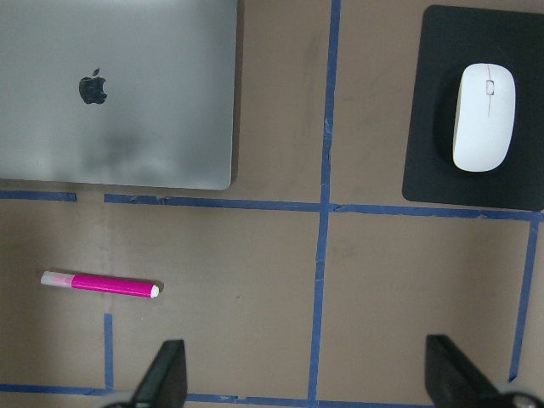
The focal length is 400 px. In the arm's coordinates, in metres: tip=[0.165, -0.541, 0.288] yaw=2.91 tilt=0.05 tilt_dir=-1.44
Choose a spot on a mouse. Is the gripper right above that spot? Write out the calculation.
Mouse: at (486, 97)
Spot straight below the gripper: (289, 238)
Error right in the picture ≈ 0.203 m
Error up in the picture ≈ 0.147 m
Picture right, in the arm's axes = (cos(yaw), sin(yaw)) = (cos(2.91), sin(2.91)) = (-0.973, 0.230)
Picture up, in the arm's axes = (-sin(yaw), cos(yaw)) = (-0.230, -0.973)
Move = error right × picture right + error up × picture up = 0.203 × (-0.973, 0.230) + 0.147 × (-0.230, -0.973) = (-0.231, -0.096) m
New position = tip + move = (0.165, -0.541) + (-0.231, -0.096) = (-0.066, -0.637) m
Distance to move = √((-0.231)² + (-0.096)²) = 0.250 m
Lined up (within 0.02 m)? 0.250 ≥ 0.02, so no
